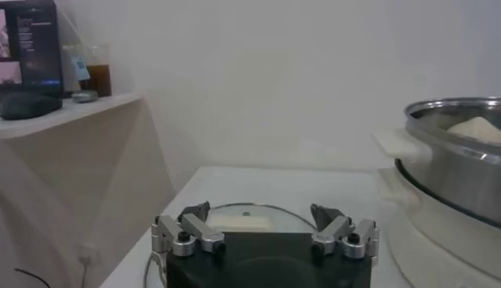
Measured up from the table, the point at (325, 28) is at 0.339 m.
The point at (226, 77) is 0.239 m above the table.
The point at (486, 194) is 0.179 m above the table.
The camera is 0.328 m above the table.
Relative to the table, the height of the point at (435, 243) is 0.092 m.
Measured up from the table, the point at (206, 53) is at 0.298 m.
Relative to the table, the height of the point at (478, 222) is 0.152 m.
